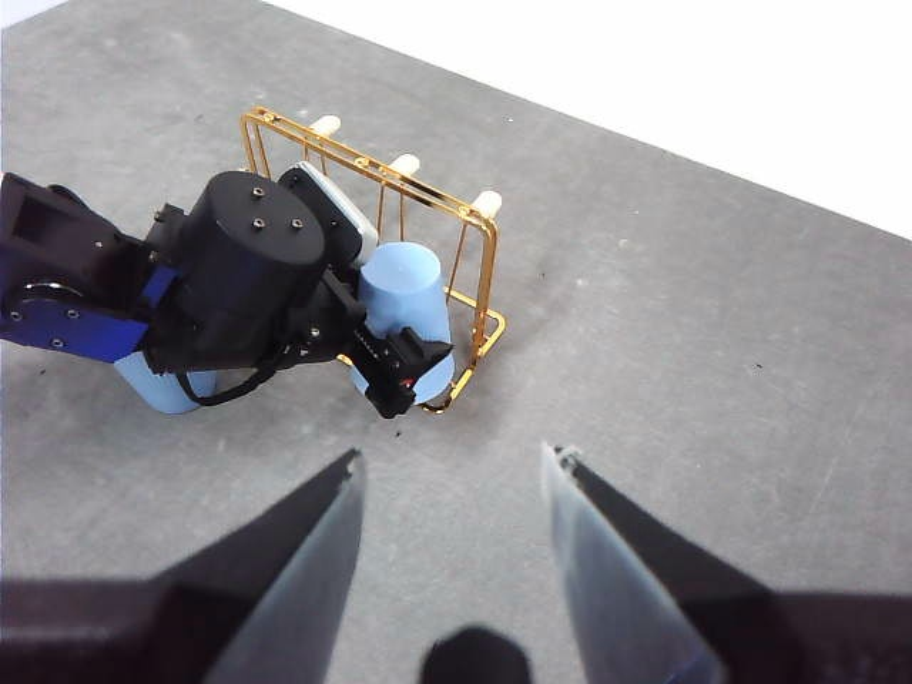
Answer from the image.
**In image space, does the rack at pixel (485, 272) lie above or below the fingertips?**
above

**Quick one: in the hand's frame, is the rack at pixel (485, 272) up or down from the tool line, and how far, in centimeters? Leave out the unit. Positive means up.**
-5.4

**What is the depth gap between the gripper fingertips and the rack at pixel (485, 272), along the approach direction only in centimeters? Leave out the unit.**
34.8

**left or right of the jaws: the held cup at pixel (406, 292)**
left

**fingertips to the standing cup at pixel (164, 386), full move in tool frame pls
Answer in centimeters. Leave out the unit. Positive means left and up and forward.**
(22.5, -13.4, 32.1)

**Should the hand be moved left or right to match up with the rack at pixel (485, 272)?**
right

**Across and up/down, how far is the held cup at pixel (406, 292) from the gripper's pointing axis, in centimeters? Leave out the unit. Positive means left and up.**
(3.6, -4.2)

